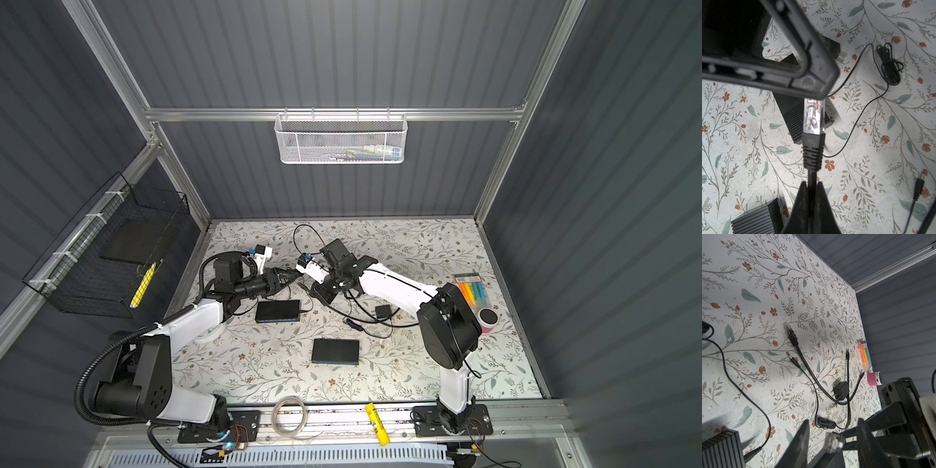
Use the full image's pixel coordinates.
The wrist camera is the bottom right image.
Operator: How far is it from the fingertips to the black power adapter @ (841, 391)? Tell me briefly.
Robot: About 28.2 cm from the black power adapter @ (841, 391).
